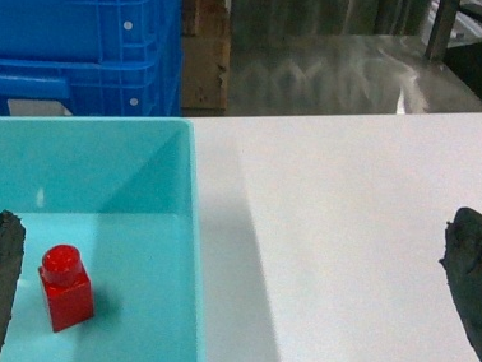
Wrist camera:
Q: I'm trying to aim at the red block — tell me the sideways and up/down shift.
A: 3.7 inches left and 8.5 inches down
Q: What's the distance from my viewpoint to the red block?
A: 13.9 inches
